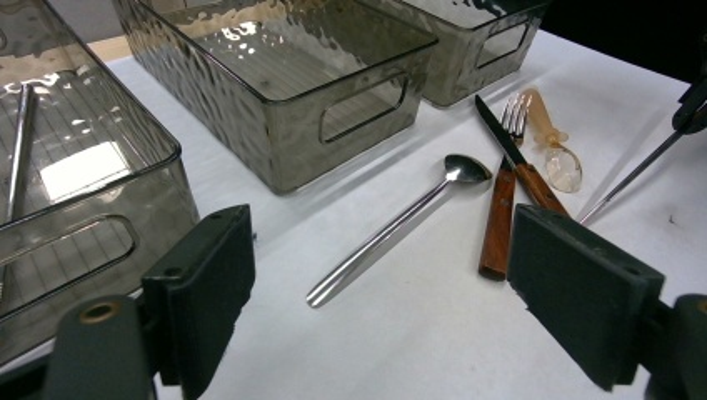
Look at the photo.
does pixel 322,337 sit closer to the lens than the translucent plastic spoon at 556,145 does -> Yes.
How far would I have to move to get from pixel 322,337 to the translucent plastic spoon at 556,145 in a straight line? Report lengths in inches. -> 9.9 in or so.
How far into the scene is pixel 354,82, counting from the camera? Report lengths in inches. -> I'd say 9.0 in.
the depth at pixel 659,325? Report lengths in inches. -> Depth: 2.5 in.
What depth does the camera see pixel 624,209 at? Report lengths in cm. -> Close to 27.3 cm.
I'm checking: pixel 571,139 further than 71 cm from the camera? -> No.
